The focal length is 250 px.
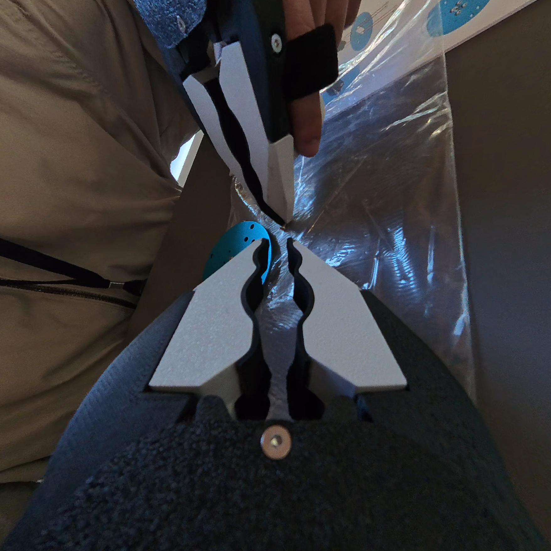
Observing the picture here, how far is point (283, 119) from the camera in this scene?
0.391 ft

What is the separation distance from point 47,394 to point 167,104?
392mm

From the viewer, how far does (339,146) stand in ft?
0.57

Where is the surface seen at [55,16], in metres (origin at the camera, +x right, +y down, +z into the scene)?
(-0.222, -0.262, 0.251)

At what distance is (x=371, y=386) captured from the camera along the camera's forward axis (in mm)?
64

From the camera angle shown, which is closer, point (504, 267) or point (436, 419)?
point (436, 419)

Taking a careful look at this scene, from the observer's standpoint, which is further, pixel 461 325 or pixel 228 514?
pixel 461 325

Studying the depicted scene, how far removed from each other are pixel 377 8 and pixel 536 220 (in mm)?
213

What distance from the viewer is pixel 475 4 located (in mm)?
137

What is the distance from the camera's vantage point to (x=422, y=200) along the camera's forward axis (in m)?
0.13

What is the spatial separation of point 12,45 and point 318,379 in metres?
0.39

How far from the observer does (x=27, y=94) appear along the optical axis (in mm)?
250

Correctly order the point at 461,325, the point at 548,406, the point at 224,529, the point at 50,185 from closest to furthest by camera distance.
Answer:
1. the point at 224,529
2. the point at 548,406
3. the point at 461,325
4. the point at 50,185

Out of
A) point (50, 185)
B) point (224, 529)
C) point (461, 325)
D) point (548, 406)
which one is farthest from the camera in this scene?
point (50, 185)

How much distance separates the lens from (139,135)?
34.5 centimetres

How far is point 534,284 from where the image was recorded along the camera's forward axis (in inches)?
3.55

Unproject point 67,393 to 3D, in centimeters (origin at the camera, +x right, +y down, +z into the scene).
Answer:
(-22.8, 12.9, 28.8)

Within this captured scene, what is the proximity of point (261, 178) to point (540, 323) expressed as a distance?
14.0 centimetres

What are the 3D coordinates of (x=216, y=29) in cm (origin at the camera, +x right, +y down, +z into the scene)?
(-2.5, -10.6, 10.5)

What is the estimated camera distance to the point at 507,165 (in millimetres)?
106

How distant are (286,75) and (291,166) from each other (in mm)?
42

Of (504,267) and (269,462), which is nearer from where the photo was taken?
(269,462)

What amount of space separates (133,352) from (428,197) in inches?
5.58
